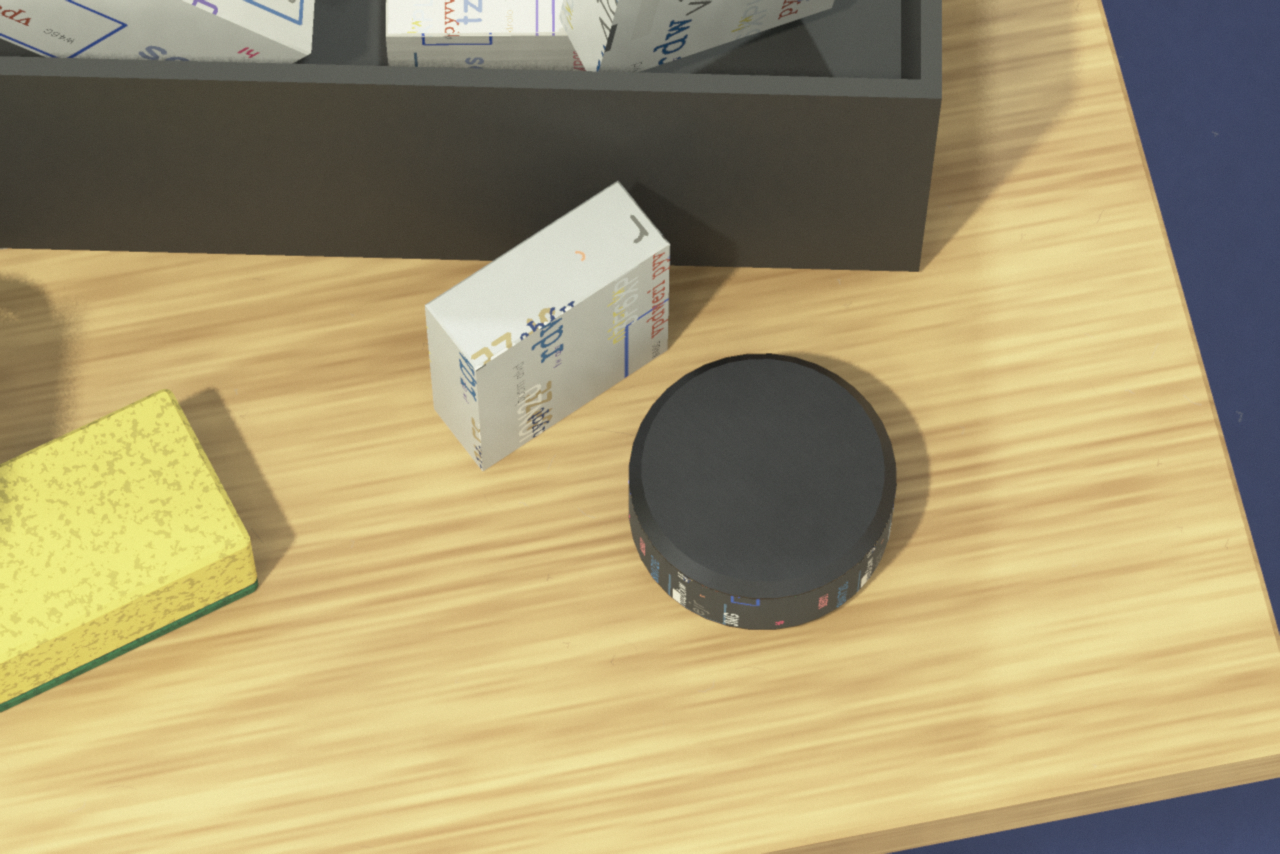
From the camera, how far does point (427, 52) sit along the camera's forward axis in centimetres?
154.0

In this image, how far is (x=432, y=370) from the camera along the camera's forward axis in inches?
58.28

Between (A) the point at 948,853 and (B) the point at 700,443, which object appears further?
(A) the point at 948,853

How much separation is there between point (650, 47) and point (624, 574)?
6.82 inches

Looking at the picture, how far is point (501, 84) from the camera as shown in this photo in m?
1.421

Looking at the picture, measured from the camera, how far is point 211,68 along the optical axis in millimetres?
1423

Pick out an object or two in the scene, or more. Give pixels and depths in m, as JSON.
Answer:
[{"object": "can", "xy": [761, 491], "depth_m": 1.461}]

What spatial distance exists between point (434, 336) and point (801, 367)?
11.9cm

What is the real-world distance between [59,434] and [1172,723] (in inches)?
14.60

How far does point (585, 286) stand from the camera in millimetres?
1441

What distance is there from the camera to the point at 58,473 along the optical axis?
1457mm

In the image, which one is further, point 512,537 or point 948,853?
point 948,853

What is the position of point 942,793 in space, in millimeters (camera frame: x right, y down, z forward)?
(95, 115, 1457)

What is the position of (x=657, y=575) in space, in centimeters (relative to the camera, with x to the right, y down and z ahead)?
(0.6, 4.7, 147.5)

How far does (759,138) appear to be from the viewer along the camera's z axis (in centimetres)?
144.7

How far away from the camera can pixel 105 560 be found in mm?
1445

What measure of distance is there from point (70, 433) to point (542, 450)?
15.4 centimetres
